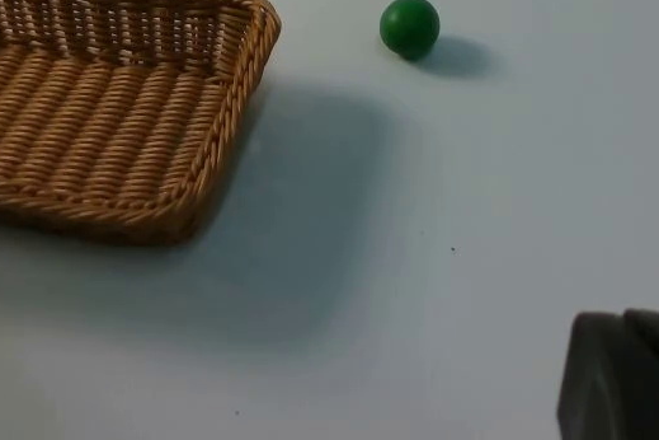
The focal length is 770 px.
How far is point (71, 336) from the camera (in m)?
0.433
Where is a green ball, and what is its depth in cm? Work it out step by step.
Pixel: (409, 20)
Edge pixels: (386, 10), (435, 42)
Apparent size = sqrt((435 - 386)**2 + (42 - 10)**2) = 59 px
Real size ~ 4.2 cm
Depth = focal length * real size / apparent size = 770 * 4.2 / 59 = 54.8 cm
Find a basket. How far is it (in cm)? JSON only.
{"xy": [84, 97], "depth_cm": 54.5}
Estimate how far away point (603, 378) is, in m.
0.101
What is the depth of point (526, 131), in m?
0.517
